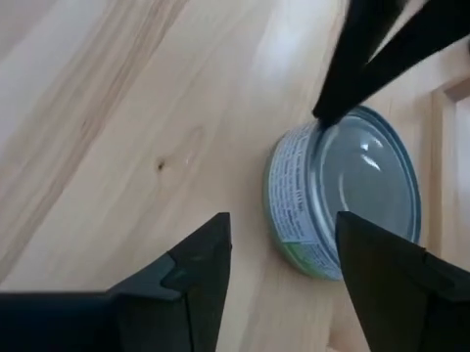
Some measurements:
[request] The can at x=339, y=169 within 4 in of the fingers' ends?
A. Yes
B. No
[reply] A. Yes
